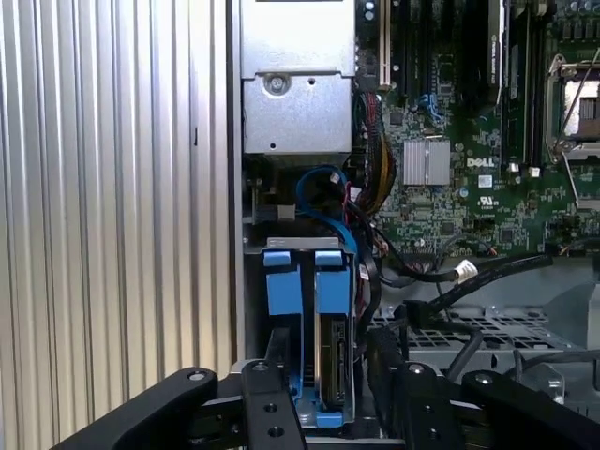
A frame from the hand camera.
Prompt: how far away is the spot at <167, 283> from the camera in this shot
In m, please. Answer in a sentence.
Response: The range from the camera to the spot at <167, 283> is 0.388 meters.

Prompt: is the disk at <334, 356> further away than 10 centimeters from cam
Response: Yep

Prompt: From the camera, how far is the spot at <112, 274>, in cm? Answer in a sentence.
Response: In this image, the depth of the spot at <112, 274> is roughly 38.7 centimeters.

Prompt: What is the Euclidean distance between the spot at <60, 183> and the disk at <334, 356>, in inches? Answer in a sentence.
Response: The direct distance between the spot at <60, 183> and the disk at <334, 356> works out to 13.2 inches.

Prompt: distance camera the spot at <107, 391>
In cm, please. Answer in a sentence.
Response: In camera coordinates, the spot at <107, 391> has a depth of 39.7 centimeters.

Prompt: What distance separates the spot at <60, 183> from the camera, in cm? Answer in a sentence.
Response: Seen from the camera, the spot at <60, 183> lies at a depth of 38.3 centimeters.

